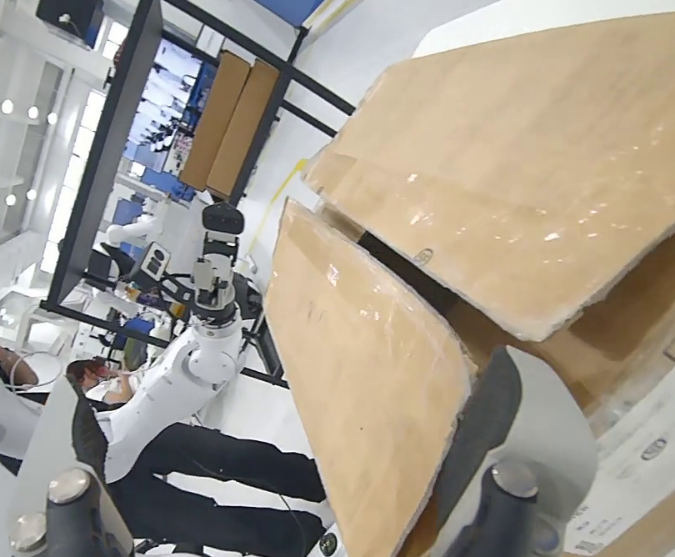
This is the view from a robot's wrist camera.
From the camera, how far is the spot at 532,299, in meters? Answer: 0.130
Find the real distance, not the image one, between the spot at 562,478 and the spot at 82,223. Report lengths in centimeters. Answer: 110.8
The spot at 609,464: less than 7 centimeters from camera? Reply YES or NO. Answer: NO
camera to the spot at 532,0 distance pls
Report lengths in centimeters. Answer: 51.9
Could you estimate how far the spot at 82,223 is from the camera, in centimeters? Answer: 94.6
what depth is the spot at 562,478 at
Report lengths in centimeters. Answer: 7.7
